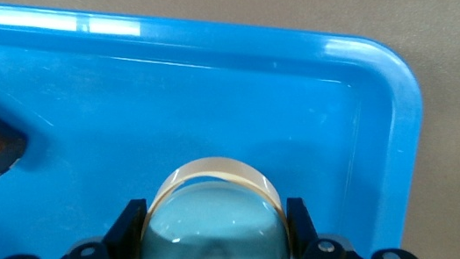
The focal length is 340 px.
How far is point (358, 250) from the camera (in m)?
0.182
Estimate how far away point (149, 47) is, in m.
0.179
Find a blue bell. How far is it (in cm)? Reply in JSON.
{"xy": [216, 227], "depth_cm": 12.2}
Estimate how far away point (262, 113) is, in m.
0.200
